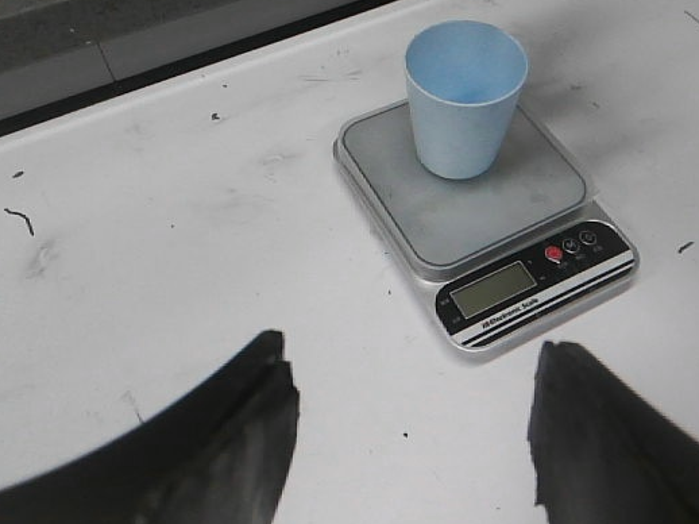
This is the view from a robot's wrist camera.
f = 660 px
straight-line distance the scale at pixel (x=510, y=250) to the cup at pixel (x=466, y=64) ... 12.6 cm.
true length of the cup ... 9.9 cm.
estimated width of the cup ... 6.6 cm.
